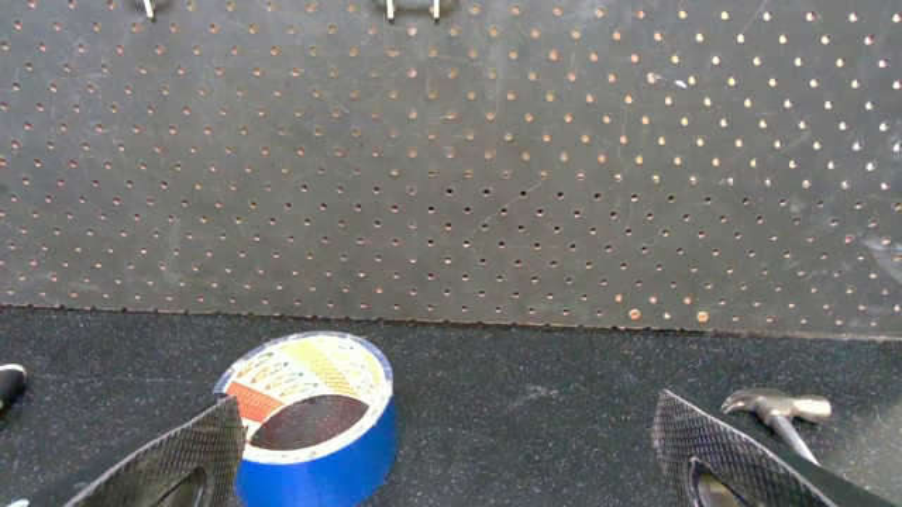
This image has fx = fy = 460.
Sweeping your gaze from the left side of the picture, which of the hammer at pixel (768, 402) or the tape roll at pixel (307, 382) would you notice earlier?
The tape roll
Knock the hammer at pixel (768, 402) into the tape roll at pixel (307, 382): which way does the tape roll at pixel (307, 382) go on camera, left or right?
Left
